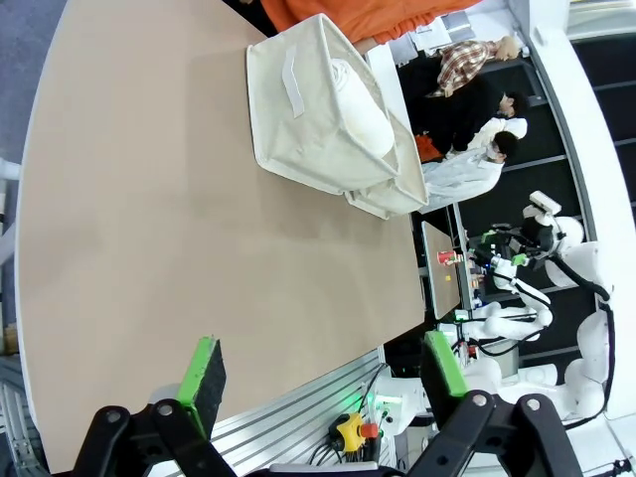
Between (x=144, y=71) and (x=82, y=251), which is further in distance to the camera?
(x=144, y=71)

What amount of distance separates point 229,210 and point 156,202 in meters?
0.11

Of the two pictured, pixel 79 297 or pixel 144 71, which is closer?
pixel 79 297

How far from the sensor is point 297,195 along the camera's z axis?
0.57m

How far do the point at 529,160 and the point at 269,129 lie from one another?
450.8cm

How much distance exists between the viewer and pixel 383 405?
39.16 inches

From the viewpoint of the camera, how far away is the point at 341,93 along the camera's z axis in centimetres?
51.6

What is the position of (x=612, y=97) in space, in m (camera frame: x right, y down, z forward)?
(3.651, -1.810, 3.074)

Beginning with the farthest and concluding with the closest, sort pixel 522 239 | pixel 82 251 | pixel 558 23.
pixel 558 23 > pixel 522 239 > pixel 82 251

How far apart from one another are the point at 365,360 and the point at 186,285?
0.81 meters

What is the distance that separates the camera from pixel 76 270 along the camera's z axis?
0.783 feet

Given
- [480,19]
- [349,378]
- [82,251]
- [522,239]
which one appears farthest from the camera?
[480,19]

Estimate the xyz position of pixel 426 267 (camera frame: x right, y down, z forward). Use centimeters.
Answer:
(63.5, 13.4, 201.3)

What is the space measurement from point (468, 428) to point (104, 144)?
33.5cm

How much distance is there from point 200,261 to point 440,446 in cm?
32.7

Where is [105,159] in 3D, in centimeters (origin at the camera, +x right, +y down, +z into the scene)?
(-18.8, -7.6, 27.8)

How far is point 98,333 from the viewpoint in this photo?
0.805ft

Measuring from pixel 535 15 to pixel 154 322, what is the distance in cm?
481.8

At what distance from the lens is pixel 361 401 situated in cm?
95.3

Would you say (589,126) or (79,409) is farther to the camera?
(589,126)

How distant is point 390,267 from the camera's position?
0.93 m

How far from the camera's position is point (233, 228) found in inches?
16.58

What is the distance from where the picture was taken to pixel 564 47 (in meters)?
3.31
